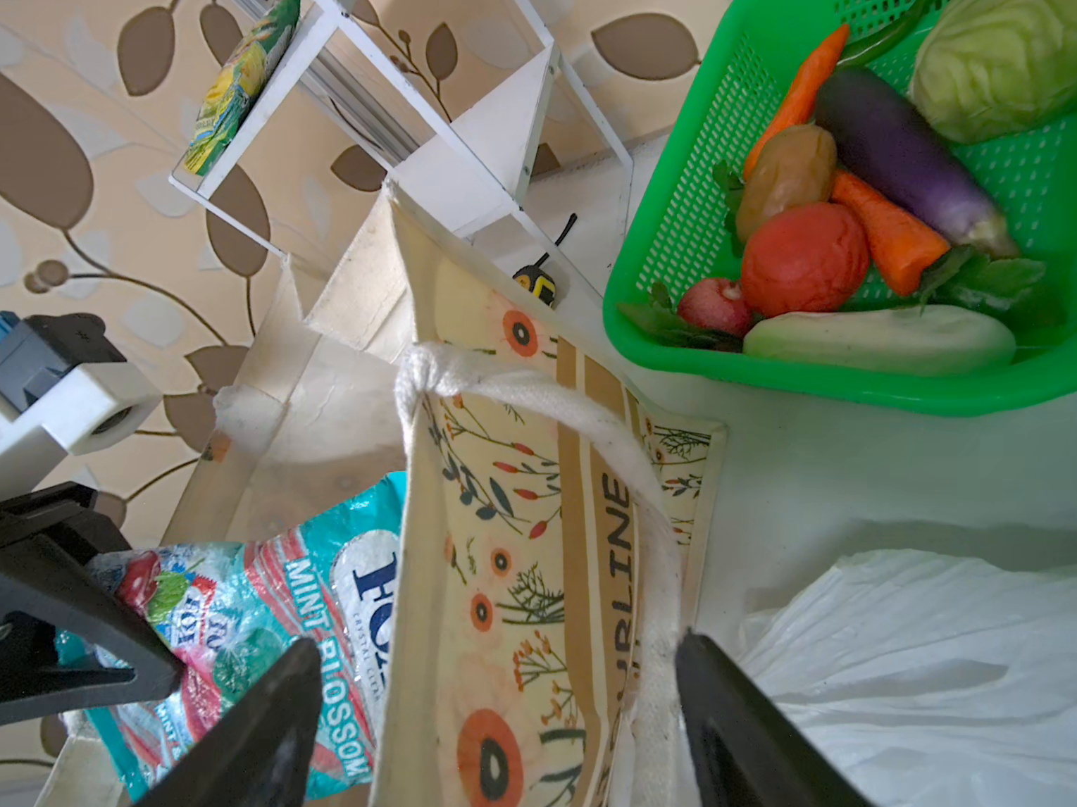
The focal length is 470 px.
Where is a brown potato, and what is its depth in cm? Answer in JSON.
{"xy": [796, 166], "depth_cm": 34.2}
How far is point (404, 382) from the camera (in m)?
0.147
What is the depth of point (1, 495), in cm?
19.8
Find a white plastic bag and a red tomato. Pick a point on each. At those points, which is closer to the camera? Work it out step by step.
White plastic bag: at (970, 682), depth ≈ 20.6 cm
Red tomato: at (805, 260), depth ≈ 30.5 cm
Depths: 20.6 < 30.5
Answer: white plastic bag
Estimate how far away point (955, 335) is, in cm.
25.4
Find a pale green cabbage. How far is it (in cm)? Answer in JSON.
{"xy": [1021, 46], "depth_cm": 25.6}
